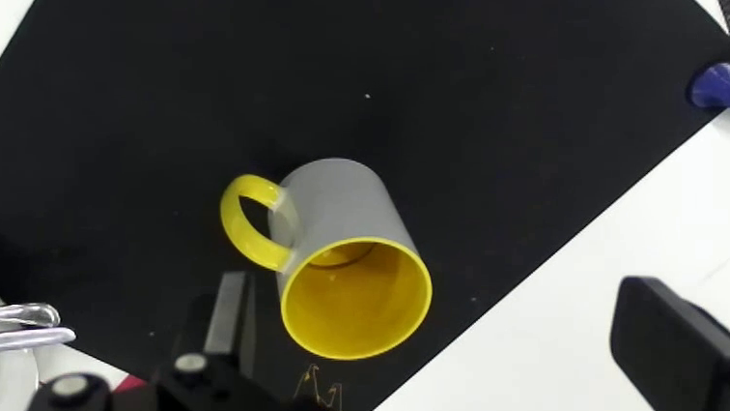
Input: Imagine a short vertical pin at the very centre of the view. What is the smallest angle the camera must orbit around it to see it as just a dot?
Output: 34 deg.
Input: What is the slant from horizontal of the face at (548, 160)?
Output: 0 deg.
